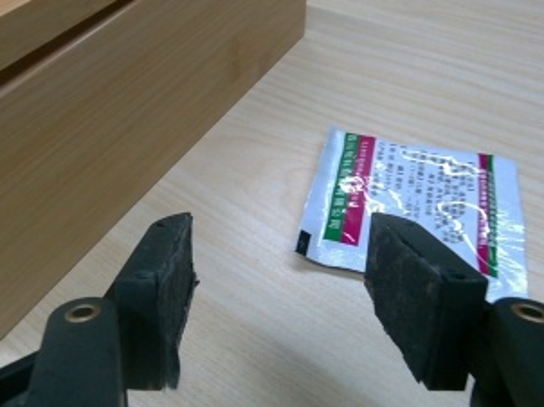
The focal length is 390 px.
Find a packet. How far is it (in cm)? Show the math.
Location: (438, 186)
Edge pixels: (312, 189), (523, 235)
Apparent size = √((523 - 312)² + (235 - 189)²) = 216 px
Actual size ≈ 8.3 cm
Depth = focal length × actual size / apparent size = 390 × 8.3 / 216 = 15.0 cm
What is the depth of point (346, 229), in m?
0.15
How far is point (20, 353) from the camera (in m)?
0.14
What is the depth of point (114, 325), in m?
0.06
